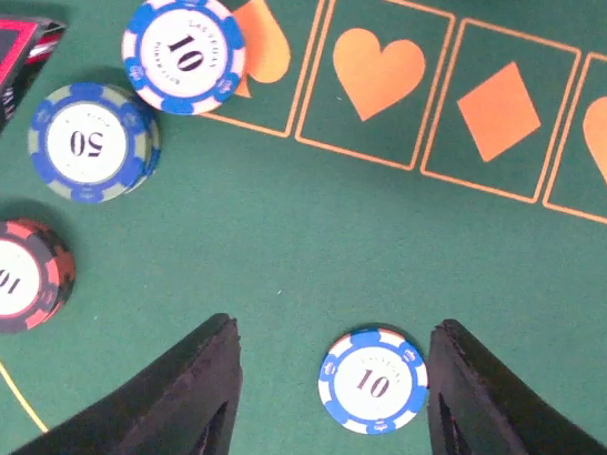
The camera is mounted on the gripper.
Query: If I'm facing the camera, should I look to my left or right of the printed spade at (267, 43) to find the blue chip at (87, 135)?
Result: right
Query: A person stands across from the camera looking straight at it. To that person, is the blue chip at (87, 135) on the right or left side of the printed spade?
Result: right
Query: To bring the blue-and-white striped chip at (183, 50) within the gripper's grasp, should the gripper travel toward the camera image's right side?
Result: no
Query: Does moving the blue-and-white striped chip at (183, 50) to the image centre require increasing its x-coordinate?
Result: yes
